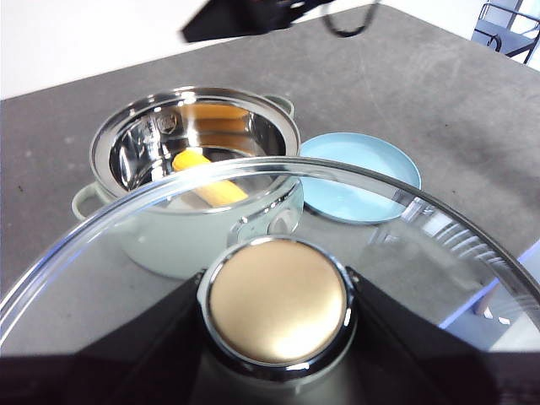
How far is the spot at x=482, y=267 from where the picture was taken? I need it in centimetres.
16.5 centimetres

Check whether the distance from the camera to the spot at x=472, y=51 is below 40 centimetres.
no

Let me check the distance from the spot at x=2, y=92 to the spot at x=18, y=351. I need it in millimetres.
581 millimetres

